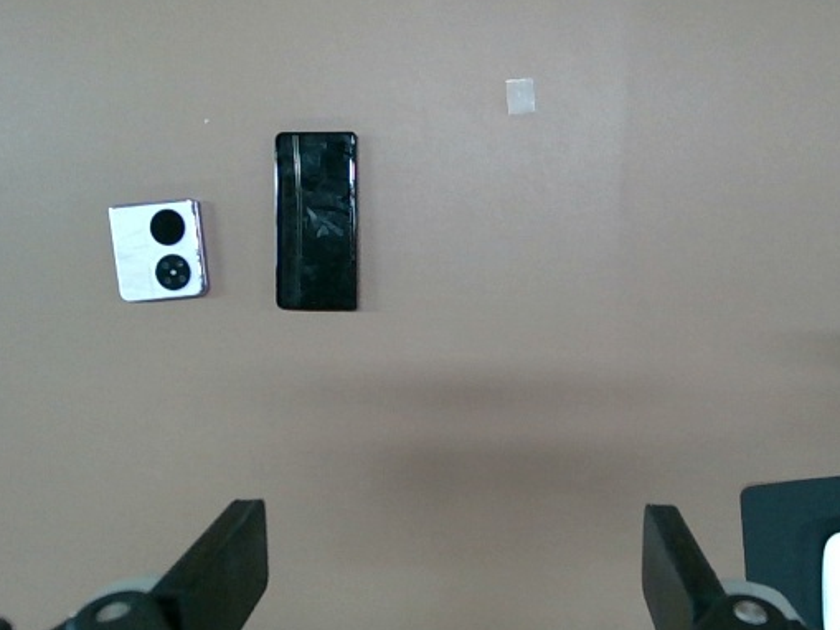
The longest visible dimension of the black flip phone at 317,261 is 15.5 centimeters.
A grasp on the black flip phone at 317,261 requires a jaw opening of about 7.2 centimeters.
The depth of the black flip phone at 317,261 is 56.6 centimeters.
